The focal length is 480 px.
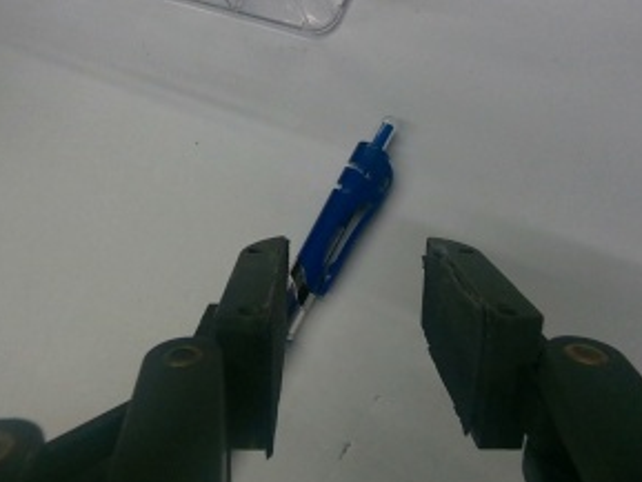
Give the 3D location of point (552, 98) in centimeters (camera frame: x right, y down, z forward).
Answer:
(7.0, -4.3, 14.7)

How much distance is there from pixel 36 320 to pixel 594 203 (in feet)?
0.673

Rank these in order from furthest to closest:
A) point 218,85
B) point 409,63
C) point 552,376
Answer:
point 218,85 → point 409,63 → point 552,376

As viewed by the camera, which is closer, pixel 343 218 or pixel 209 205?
pixel 343 218

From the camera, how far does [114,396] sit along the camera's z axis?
17.5cm

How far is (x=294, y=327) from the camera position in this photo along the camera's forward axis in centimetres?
15.8

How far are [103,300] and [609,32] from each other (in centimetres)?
19.4

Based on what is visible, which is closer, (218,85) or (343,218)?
(343,218)

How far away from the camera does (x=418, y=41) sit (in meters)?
0.163

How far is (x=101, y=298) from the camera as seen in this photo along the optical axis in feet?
0.606

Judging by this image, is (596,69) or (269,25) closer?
(596,69)

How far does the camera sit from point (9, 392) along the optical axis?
191 mm

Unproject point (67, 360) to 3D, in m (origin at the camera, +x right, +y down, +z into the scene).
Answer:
(-0.098, 0.047, 0.184)

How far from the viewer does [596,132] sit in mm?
141

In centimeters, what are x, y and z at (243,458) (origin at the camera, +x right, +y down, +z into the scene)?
(-2.6, 7.1, 15.7)

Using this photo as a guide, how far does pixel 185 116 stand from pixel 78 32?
0.076m

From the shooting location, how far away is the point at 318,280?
0.500ft

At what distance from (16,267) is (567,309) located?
0.683 ft

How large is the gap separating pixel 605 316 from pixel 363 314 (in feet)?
0.222

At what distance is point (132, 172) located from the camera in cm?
19.1

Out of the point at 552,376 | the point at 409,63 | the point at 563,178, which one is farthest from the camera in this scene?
the point at 409,63

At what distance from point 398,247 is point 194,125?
0.093 metres

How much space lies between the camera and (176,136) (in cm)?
18.7
